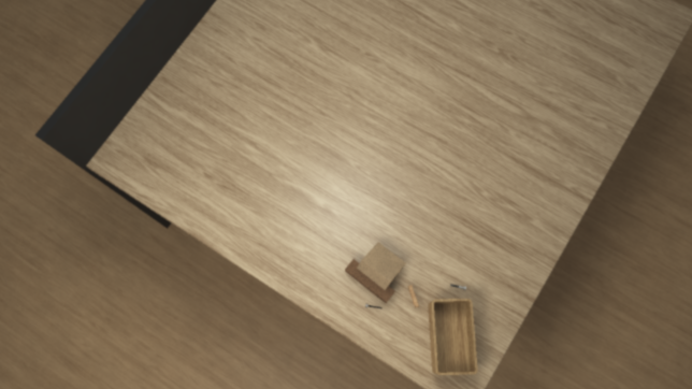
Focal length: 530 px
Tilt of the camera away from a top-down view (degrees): 17
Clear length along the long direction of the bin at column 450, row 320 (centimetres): 15
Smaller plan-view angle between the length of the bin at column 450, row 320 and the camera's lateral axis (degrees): 88
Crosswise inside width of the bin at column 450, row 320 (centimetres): 8
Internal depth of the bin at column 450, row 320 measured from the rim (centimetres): 5
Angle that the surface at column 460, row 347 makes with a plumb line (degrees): 90
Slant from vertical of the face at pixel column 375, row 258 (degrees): 58
